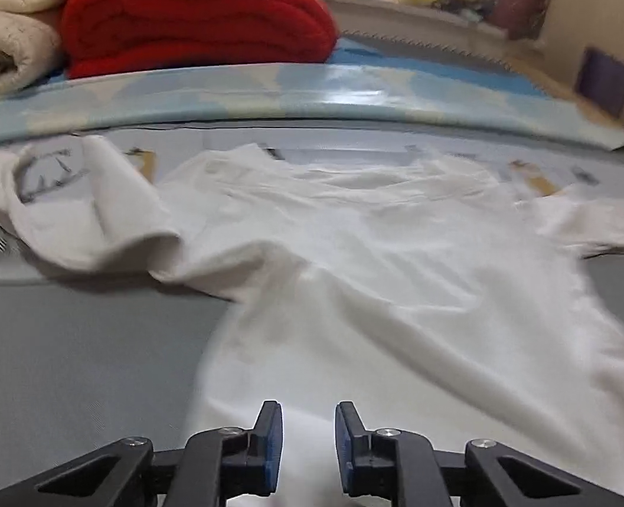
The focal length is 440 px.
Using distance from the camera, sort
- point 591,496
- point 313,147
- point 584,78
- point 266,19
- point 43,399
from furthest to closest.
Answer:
point 584,78, point 266,19, point 313,147, point 43,399, point 591,496

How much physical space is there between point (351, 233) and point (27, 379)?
0.329 metres

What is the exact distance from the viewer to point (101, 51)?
2.541ft

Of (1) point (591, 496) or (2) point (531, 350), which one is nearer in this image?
(1) point (591, 496)

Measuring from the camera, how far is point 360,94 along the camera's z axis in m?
0.820

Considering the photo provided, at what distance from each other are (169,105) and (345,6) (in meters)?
0.912

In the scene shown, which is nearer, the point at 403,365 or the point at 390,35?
the point at 403,365

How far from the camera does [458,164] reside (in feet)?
2.023

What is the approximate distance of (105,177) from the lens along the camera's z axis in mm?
371

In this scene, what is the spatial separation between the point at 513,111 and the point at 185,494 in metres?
1.081

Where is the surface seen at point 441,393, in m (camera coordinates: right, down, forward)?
(0.098, 0.104, 0.310)

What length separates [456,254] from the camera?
1.442 ft

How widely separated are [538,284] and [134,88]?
739mm

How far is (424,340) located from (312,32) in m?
0.769

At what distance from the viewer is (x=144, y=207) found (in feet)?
1.172

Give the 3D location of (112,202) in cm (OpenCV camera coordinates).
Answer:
(-17.5, -4.8, 35.9)

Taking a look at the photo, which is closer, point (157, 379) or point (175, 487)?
point (175, 487)

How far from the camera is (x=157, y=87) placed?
74.9 centimetres

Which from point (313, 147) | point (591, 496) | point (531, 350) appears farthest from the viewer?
point (313, 147)

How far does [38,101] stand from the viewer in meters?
0.691

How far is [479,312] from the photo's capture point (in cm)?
36.6

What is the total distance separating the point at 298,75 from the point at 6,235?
2.103 feet

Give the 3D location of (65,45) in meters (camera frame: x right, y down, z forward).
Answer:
(-0.505, -0.448, 0.738)
